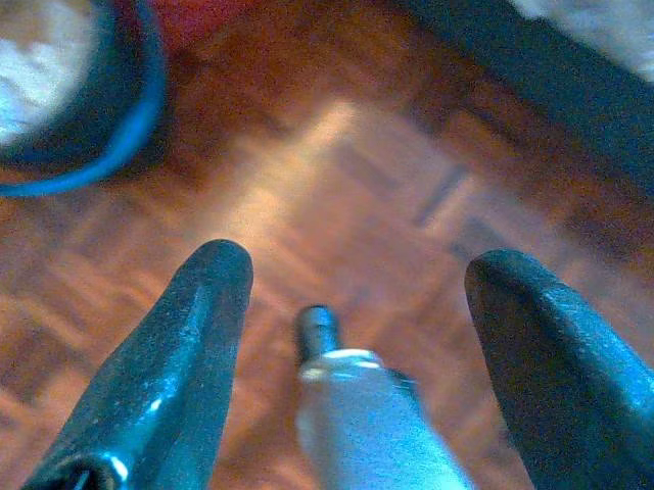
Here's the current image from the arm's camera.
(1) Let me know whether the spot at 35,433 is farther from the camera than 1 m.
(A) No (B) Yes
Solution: (A) No
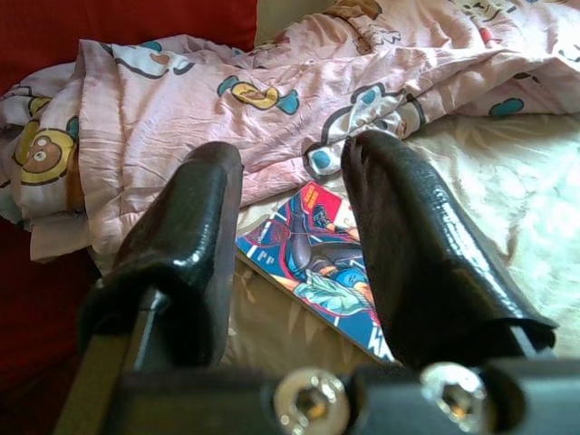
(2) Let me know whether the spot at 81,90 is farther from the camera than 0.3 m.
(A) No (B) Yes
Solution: (B) Yes
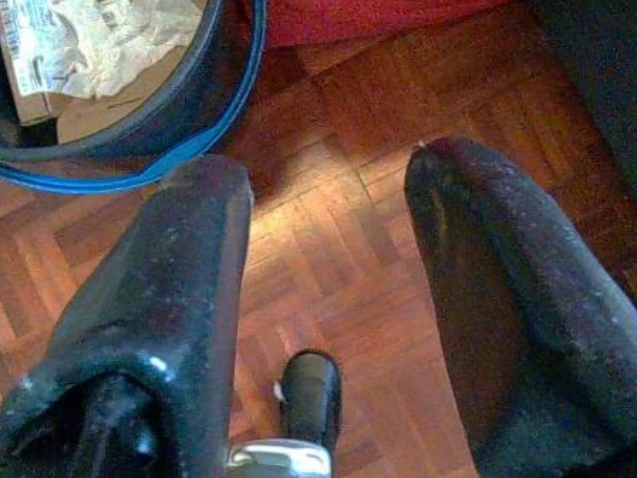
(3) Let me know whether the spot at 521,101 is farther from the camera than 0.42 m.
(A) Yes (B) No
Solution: (A) Yes
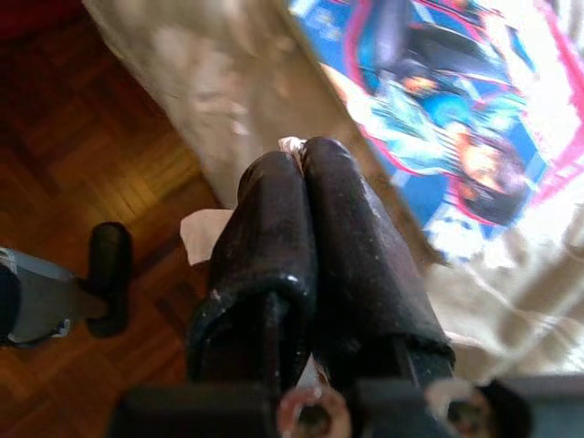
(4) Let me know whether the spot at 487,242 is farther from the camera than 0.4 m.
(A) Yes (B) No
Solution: (B) No
